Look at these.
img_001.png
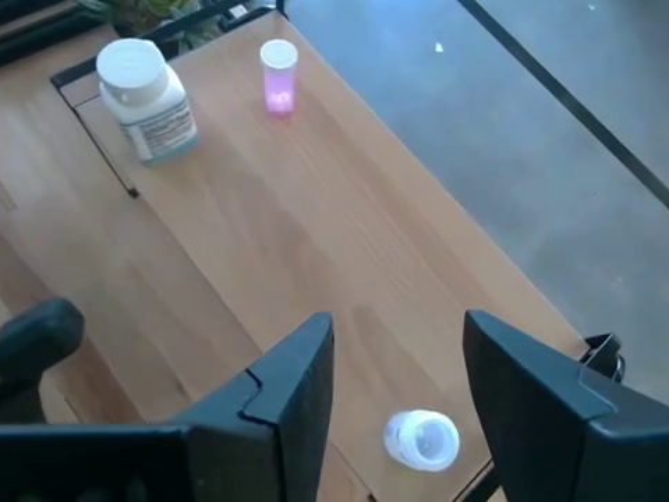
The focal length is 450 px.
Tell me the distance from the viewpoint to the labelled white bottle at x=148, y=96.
29.5 centimeters
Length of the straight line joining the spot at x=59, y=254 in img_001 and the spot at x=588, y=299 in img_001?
150.1 centimeters
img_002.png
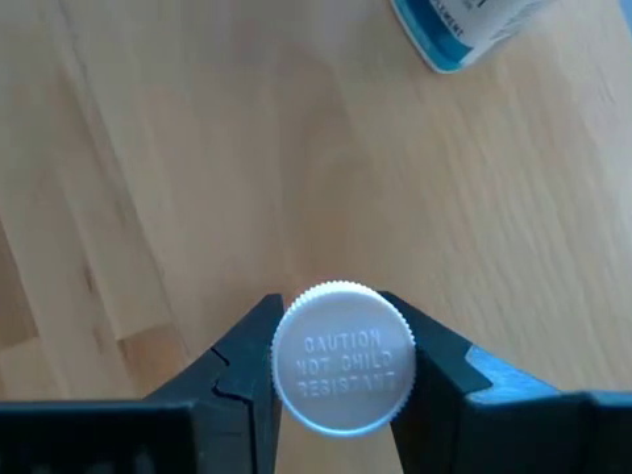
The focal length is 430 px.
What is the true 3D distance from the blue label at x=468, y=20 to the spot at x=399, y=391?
10.9 centimeters
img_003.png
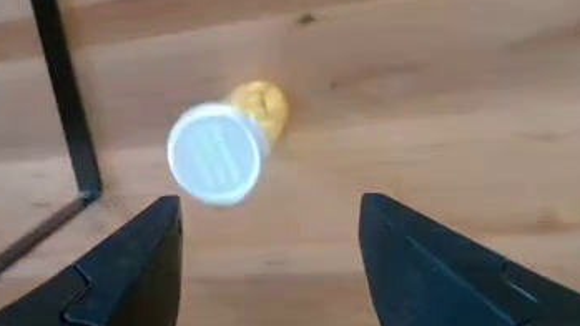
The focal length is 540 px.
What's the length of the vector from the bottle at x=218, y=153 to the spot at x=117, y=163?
9.4 centimeters
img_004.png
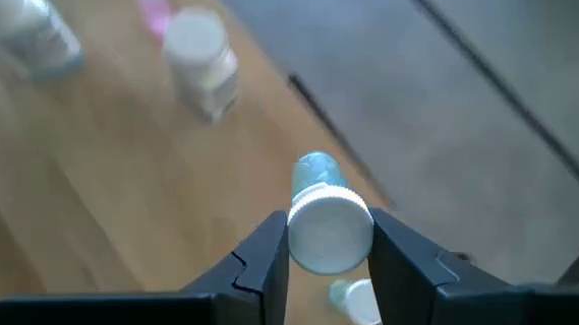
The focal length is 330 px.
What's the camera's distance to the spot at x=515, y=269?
133.2 centimeters
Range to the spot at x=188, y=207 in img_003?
22.7 centimeters
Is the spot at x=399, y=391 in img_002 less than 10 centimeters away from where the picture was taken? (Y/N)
Y
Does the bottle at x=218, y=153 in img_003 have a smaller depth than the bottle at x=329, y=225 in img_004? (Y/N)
N
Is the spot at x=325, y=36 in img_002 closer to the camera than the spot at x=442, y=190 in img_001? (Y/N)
Y
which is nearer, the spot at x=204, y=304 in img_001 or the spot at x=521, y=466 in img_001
the spot at x=521, y=466 in img_001
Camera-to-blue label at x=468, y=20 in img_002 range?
12.9 centimeters
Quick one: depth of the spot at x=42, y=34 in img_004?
24.3 centimeters
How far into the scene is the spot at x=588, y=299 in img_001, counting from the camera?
145.3 centimeters
